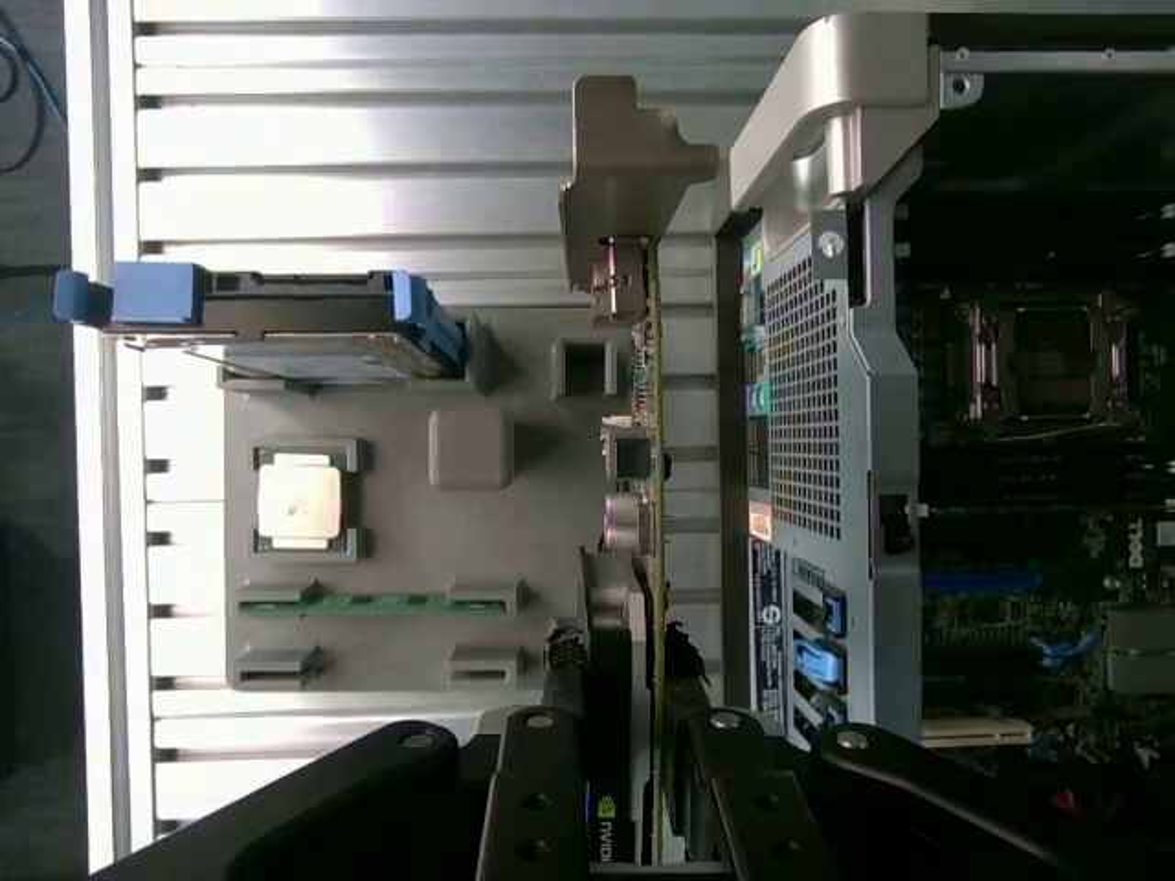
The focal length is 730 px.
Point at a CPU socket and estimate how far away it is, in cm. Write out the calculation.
Pixel: (1047, 356)
Opposite edges: (969, 364), (1126, 356)
Size in the image = √((1126 - 969)² + (364 - 356)²) = 157 px
Physical size ≈ 8.7 cm
Depth = focal length · physical size / size in the image = 730 · 8.7 / 157 = 40.5 cm
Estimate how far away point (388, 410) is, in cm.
39.2
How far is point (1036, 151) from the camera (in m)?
0.331
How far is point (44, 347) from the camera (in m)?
1.317
